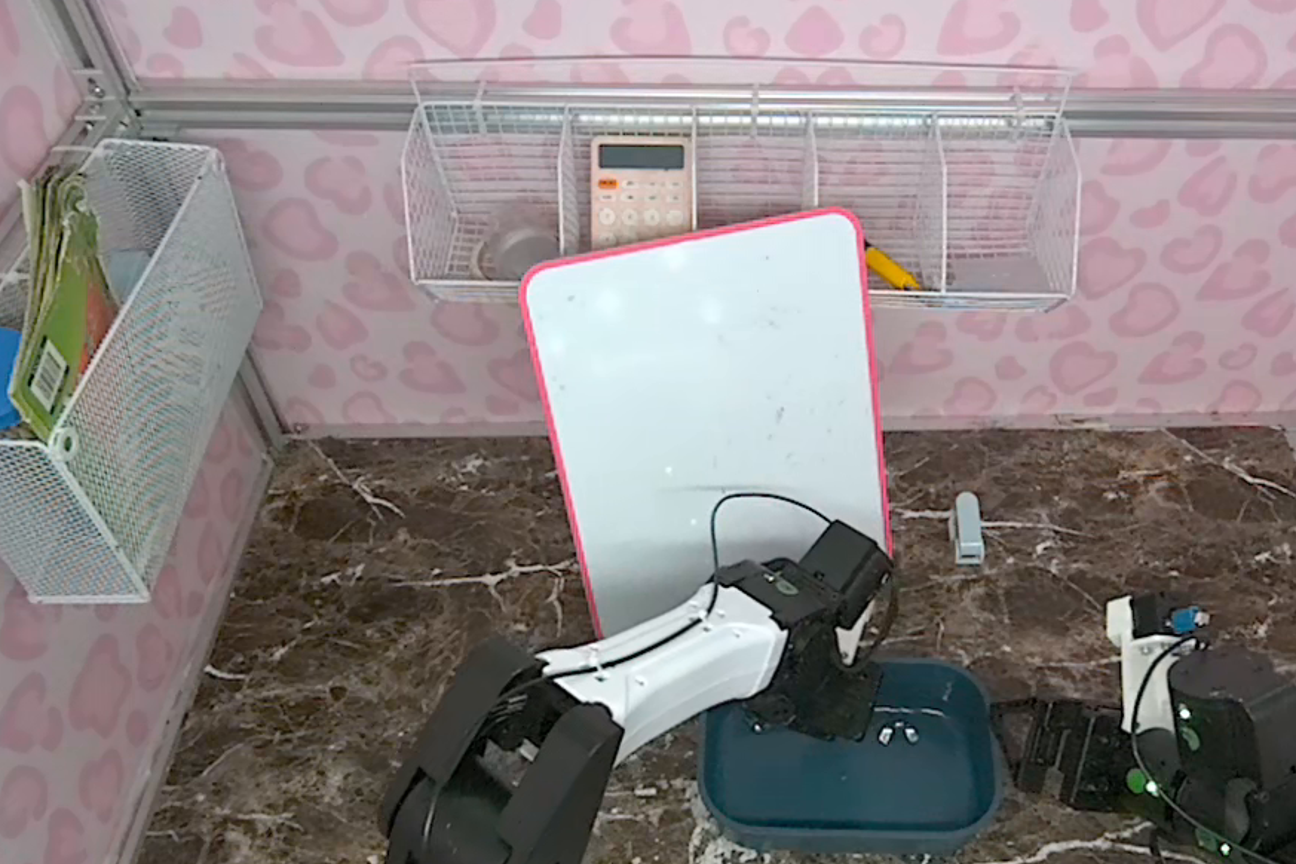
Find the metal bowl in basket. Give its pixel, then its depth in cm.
(502, 256), 94.7 cm
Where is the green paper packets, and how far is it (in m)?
(85, 319), 0.747 m
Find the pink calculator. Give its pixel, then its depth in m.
(640, 186), 0.961 m
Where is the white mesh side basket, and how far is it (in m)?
(92, 511), 0.742 m
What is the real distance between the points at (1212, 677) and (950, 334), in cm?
63.1
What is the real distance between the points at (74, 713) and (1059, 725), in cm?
79.8
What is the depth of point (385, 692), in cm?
102.8
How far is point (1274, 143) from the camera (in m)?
1.02
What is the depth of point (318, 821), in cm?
94.4
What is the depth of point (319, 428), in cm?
127.2
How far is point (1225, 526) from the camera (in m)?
1.14
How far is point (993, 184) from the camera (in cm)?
105.1
